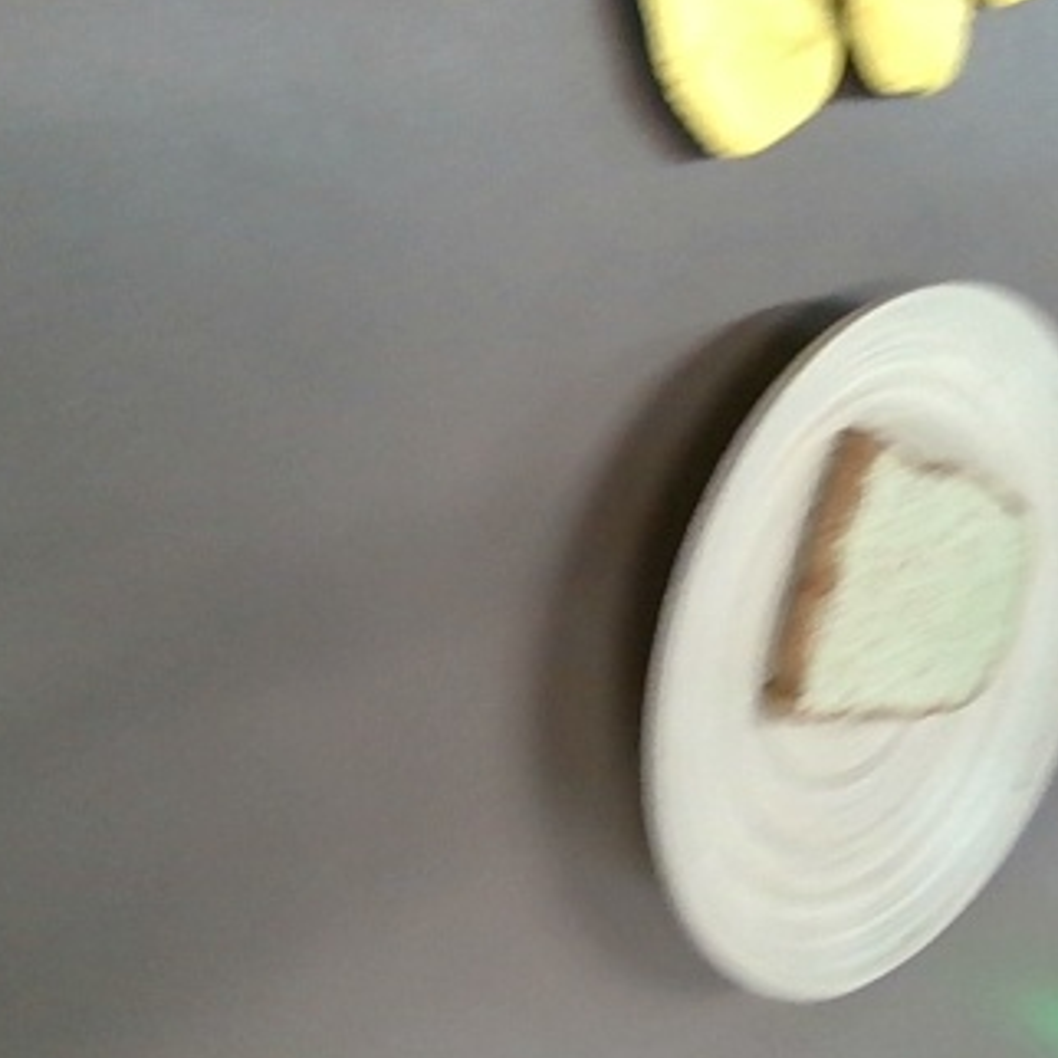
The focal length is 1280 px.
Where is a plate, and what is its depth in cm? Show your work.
Position in the image: (823, 846)
Edge pixels: (758, 992), (993, 287)
Size in pixels = sqrt((993 - 758)^2 + (992 - 287)^2) = 743 px
Physical size: about 29.5 cm
Depth = focal length * physical size / size in pixels = 1280 * 29.5 / 743 = 50.8 cm
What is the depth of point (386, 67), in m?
0.35
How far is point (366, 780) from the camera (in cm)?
41.1
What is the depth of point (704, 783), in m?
0.48
